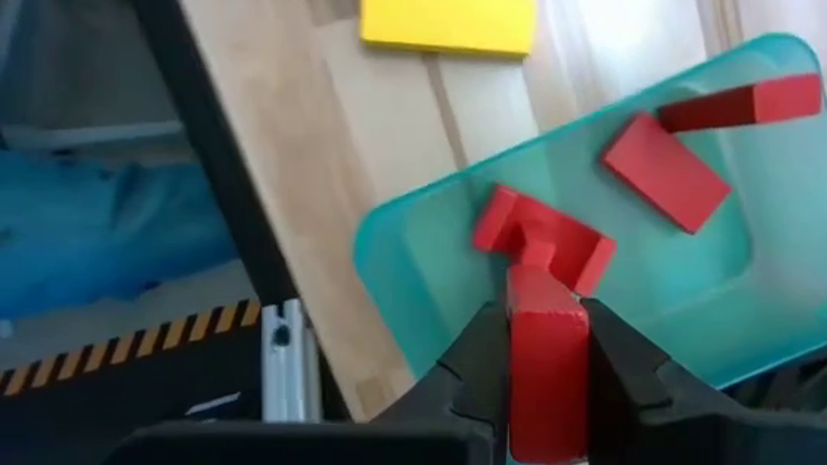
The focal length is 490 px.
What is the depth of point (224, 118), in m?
0.228
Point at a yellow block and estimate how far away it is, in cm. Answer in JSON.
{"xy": [420, 17], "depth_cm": 21.0}
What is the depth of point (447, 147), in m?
0.237
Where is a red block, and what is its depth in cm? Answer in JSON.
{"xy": [648, 158], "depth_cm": 22.9}
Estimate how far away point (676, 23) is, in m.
0.231
